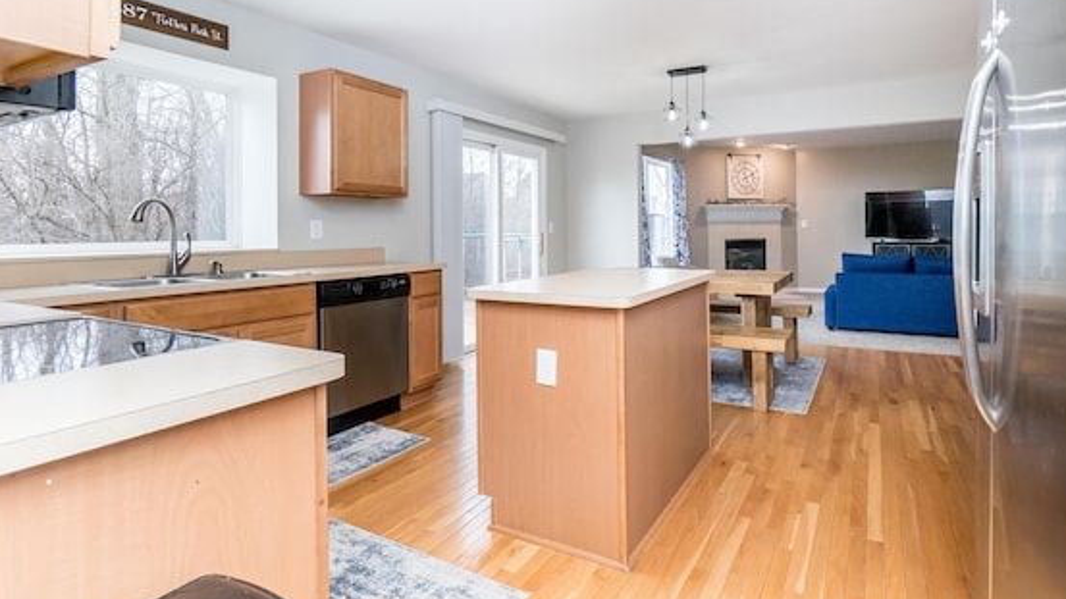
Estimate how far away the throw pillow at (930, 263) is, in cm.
527.0
